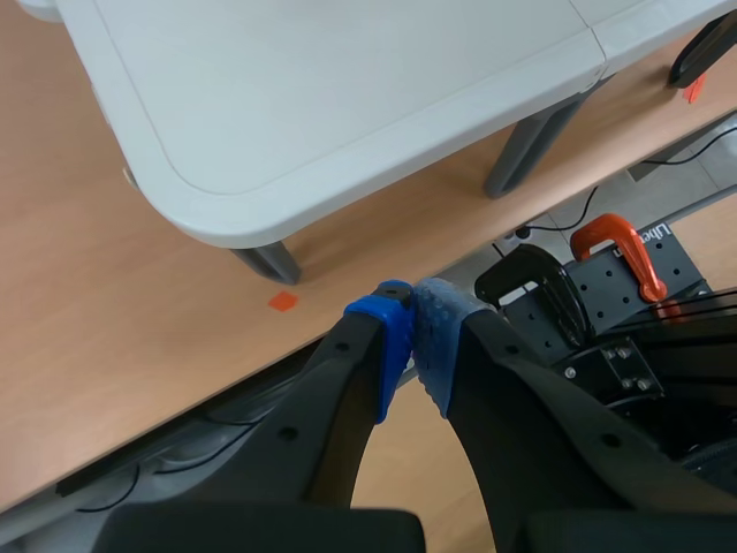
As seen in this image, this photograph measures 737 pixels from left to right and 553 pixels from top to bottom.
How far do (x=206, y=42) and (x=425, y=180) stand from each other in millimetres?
266

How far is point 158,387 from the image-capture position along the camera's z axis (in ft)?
1.460

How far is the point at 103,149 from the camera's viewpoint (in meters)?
0.490

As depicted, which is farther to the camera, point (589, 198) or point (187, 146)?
point (589, 198)

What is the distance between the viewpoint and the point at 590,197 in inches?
46.24

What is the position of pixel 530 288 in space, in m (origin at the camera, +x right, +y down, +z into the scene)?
(0.162, 0.003, 0.464)

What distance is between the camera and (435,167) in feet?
1.575

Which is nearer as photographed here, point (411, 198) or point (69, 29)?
point (69, 29)

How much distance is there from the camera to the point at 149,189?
24.5cm

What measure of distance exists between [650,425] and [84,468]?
550 mm

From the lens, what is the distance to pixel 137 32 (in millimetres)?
262

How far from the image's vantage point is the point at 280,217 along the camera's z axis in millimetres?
249

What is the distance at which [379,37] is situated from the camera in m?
0.265

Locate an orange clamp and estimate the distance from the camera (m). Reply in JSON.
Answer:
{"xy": [629, 243], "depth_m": 0.430}

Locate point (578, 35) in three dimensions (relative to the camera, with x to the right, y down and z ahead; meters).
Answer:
(0.120, -0.146, 0.262)

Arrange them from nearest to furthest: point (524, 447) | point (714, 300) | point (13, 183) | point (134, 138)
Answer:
point (524, 447) < point (134, 138) < point (714, 300) < point (13, 183)

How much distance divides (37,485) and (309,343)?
292mm

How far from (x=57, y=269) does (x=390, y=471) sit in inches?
15.66
